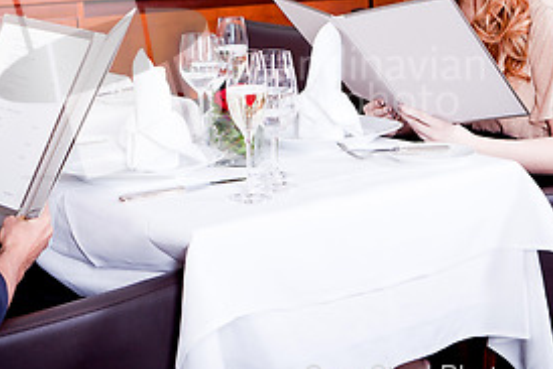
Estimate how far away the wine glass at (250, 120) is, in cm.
153.1
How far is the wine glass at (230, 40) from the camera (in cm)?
218.2
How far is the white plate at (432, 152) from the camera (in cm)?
172.9
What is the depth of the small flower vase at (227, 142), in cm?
183.1
